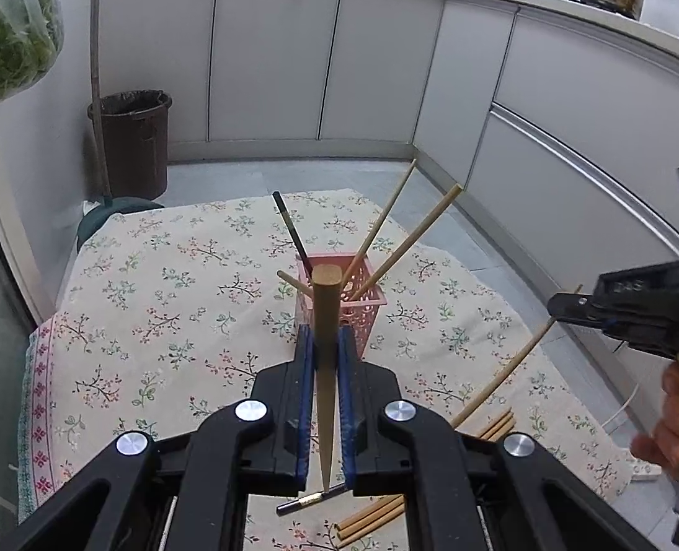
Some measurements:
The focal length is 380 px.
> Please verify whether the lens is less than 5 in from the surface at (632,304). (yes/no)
no
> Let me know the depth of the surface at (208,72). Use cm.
about 106.0 cm
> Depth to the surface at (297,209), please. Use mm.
about 632 mm
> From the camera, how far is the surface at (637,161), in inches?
about 24.5 in
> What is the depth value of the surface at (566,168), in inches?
about 32.4 in
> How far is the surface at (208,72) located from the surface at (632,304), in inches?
about 49.6 in
